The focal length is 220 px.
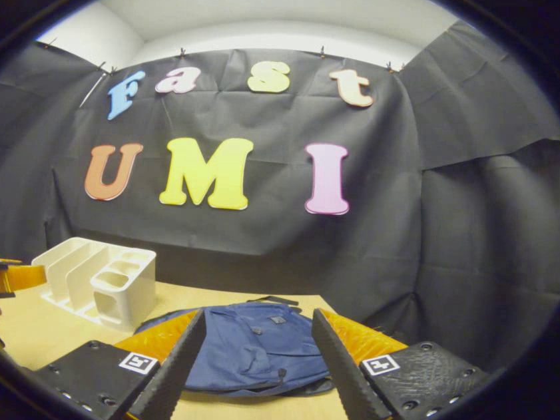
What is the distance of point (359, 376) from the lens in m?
0.056

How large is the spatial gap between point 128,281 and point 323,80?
119.6 centimetres

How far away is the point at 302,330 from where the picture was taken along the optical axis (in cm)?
44.6

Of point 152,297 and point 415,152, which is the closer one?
point 152,297

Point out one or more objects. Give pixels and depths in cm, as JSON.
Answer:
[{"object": "schoolbag", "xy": [254, 351], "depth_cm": 33.5}]

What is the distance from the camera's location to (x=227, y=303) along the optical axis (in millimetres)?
691

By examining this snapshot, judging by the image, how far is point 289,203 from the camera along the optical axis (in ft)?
2.683

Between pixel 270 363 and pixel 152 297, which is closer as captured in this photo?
pixel 270 363

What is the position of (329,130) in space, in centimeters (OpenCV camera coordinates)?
(21.7, -38.6, 86.9)

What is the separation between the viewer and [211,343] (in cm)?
34.7

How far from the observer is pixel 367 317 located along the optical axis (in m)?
0.771

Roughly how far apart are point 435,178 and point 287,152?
1.995 ft

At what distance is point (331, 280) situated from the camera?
2.666 ft

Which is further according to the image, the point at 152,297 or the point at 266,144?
the point at 266,144

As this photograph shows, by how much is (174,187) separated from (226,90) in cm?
57.5

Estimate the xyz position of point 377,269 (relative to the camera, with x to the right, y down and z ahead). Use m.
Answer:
(0.398, 0.255, 0.793)

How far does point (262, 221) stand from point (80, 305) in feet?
2.262

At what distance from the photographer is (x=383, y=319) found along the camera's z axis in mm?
762
